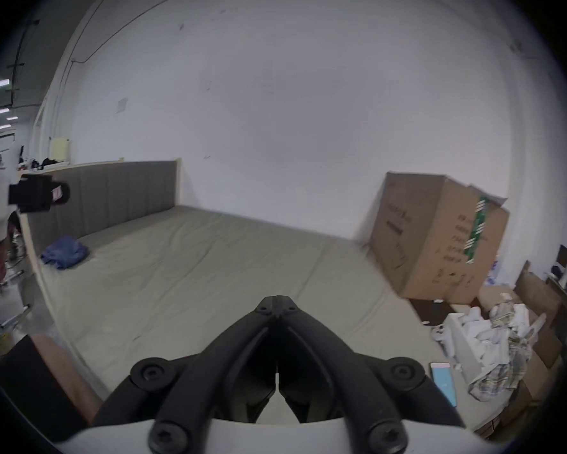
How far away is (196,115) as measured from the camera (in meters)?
1.125

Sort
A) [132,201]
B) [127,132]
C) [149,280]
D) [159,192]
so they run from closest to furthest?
[149,280], [132,201], [159,192], [127,132]

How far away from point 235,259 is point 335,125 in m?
0.982

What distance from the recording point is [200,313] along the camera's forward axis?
1.351ft

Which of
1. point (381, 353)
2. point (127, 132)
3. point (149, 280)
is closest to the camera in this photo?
point (381, 353)

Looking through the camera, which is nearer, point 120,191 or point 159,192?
point 120,191

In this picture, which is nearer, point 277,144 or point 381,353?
point 381,353

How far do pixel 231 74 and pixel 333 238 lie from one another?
1.401m

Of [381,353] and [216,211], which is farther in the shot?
[216,211]

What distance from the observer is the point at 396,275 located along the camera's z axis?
0.696 m

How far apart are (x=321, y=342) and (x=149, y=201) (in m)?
1.340

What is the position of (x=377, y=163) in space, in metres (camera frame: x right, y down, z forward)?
(0.610, -0.406, 1.028)

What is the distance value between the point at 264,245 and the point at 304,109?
34.91 inches

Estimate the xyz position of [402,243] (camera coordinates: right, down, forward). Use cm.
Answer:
(54.2, 7.8, 71.1)

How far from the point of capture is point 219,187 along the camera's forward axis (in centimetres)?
126.3

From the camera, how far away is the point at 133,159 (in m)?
1.323

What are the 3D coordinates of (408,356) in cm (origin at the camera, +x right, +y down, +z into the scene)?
(35.2, 35.9, 34.2)

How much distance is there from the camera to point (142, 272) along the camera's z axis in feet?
1.602

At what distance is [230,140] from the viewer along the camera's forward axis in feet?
3.771

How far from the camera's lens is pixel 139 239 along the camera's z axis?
0.682m

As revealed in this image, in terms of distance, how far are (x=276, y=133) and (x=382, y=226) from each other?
89.2 centimetres

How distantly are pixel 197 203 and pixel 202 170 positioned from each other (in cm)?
26.9

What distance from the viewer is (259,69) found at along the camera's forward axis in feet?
3.138
